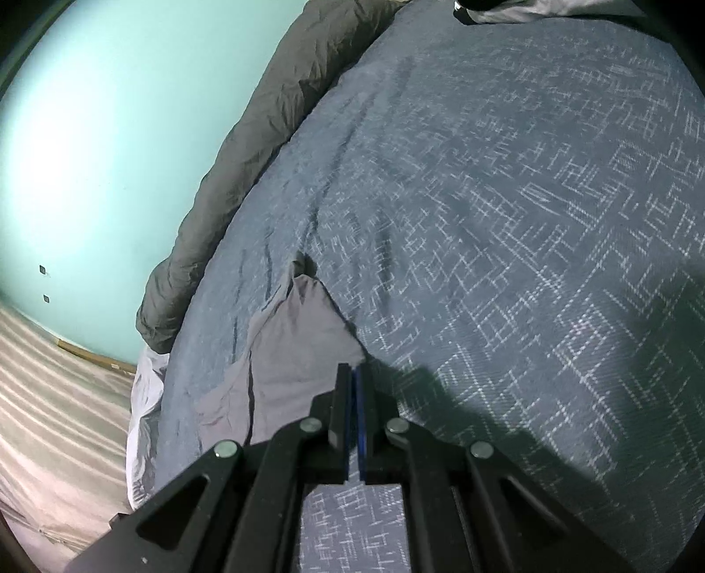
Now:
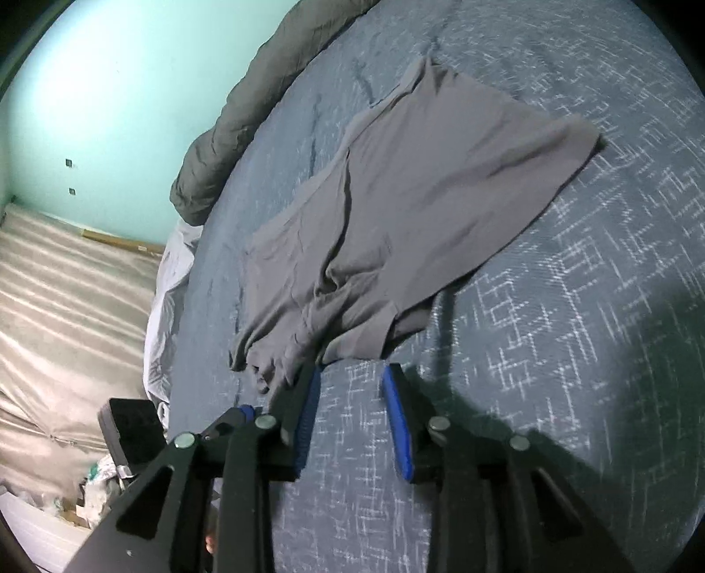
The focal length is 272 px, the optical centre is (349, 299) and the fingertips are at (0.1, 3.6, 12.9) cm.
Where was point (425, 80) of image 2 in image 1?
[294, 290]
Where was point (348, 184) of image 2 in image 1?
[251, 386]
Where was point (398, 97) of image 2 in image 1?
[278, 304]
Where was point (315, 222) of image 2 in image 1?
[235, 410]
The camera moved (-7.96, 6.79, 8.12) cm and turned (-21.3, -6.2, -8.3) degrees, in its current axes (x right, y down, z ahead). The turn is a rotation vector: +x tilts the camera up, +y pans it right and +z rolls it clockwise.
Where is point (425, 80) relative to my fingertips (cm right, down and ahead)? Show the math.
Same point in image 1: (294, 290)
Lens distortion: too large to triangulate
Depth ≈ 15.8 cm
Right of the camera ≈ 6.1 cm
Down from the camera ≈ -17.6 cm
From the fingertips = (right, down, depth) - fingertips = (6.1, -17.6, 15.8) - (0.1, 3.6, 12.9) = (6.0, -21.2, 2.9) cm
Between the fingers? no
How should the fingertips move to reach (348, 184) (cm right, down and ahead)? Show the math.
Same point in image 1: (251, 386)
Lens distortion: too large to triangulate
Depth ≈ 20.2 cm
Right of the camera ≈ -0.1 cm
Down from the camera ≈ -9.2 cm
From the fingertips = (right, down, depth) - fingertips = (-0.1, -9.2, 20.2) - (0.1, 3.6, 12.9) = (-0.2, -12.8, 7.3) cm
Between the fingers? no
